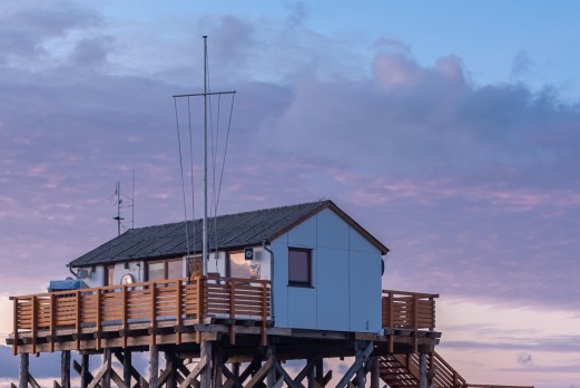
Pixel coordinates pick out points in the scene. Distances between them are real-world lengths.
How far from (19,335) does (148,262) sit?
5210 mm

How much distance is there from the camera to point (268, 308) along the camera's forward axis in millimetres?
43304

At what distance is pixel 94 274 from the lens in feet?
162

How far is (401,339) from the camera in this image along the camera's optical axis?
47072mm

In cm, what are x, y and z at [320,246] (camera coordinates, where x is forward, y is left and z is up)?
(4503, -87, -156)

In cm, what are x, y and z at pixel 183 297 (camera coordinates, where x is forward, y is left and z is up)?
(4268, 298, -288)

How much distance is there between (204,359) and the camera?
42.5m

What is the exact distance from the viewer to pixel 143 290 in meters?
44.2

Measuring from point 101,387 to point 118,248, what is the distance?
536 cm

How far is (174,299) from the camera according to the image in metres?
43.0

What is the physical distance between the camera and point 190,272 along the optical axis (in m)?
45.5

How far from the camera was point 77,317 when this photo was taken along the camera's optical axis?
46406 mm

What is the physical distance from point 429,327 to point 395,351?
1.48 meters

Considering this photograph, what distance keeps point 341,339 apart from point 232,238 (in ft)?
14.5

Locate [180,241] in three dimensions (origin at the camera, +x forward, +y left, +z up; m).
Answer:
(46.77, 3.33, -1.45)

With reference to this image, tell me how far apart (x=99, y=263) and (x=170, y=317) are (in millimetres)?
6647

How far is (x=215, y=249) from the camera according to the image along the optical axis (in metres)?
44.9

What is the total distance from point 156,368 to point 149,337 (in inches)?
46.9
